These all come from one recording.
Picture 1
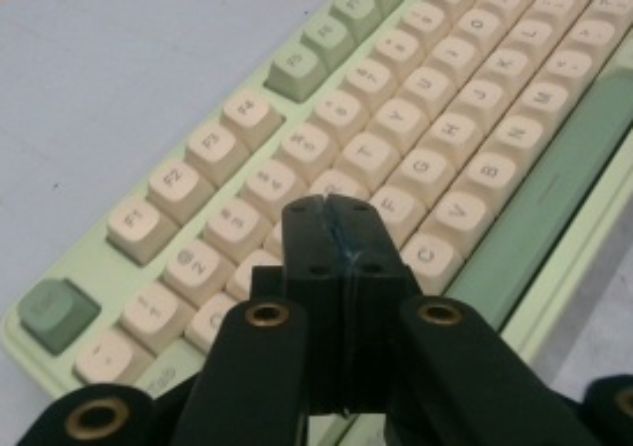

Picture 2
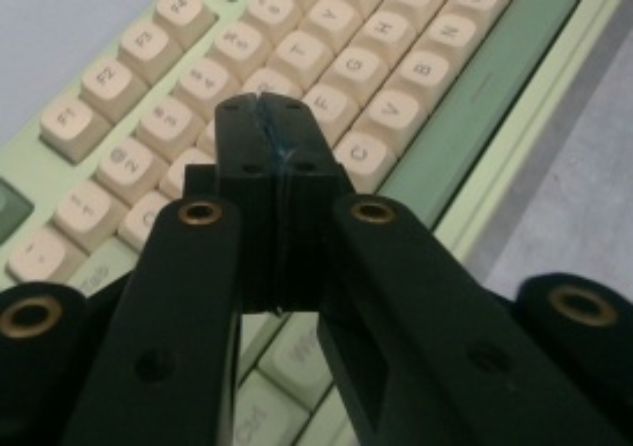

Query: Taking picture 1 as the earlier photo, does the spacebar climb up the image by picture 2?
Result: yes
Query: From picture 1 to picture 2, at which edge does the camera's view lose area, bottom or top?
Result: top
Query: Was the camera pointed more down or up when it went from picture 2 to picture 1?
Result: up
